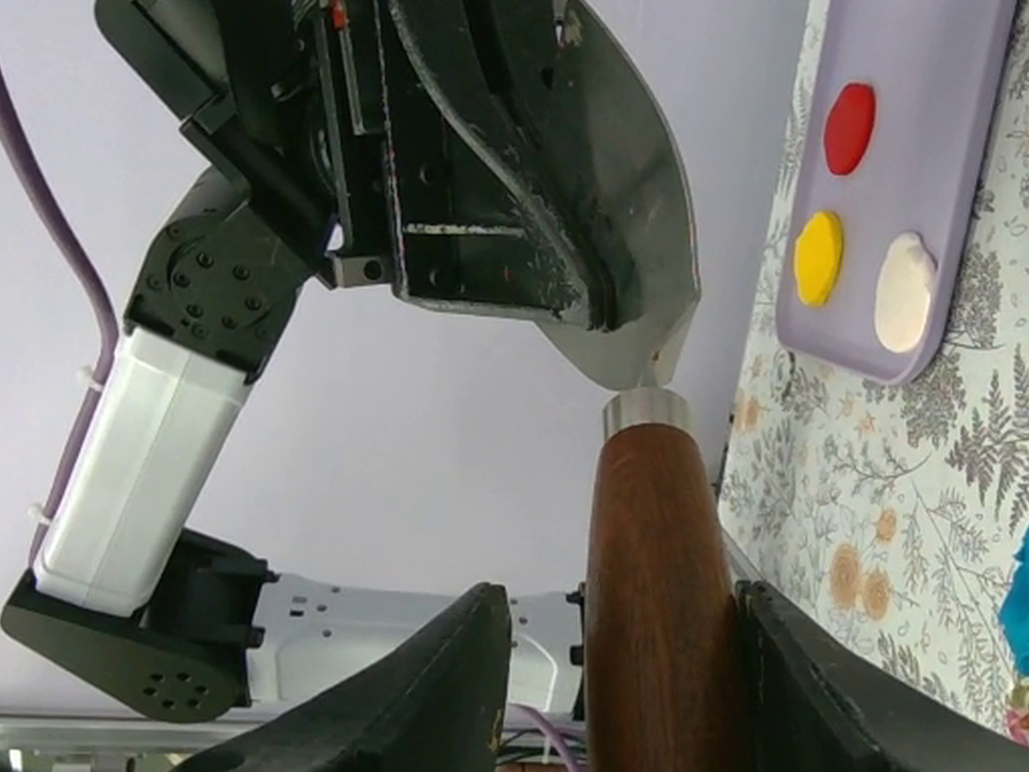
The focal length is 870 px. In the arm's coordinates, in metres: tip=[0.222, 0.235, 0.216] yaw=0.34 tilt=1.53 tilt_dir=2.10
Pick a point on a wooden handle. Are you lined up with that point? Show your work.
Wooden handle: at (663, 672)
Where the gripper would land if it went straight down: right of the image
Error right in the image: about 0.018 m, after correcting for the viewing angle (in raw pixels, the point is left of the landing spot)
Error up in the image: about -0.019 m
Image right, in the arm's axes = (cos(yaw), sin(yaw)) = (cos(0.34), sin(0.34)) = (0.943, 0.333)
Image up, in the arm's axes = (-sin(yaw), cos(yaw)) = (-0.333, 0.943)
Move = error right * image right + error up * image up = 0.018 * (0.943, 0.333) + (-0.019) * (-0.333, 0.943) = (0.023, -0.012) m
Goal = tip + move = (0.222, 0.235) + (0.023, -0.012) = (0.245, 0.223) m
Length of the move = sqrt(0.023^2 + (-0.012)^2) = 0.026 m
Lined up (within 0.02 m)? 0.026 >= 0.02, so no
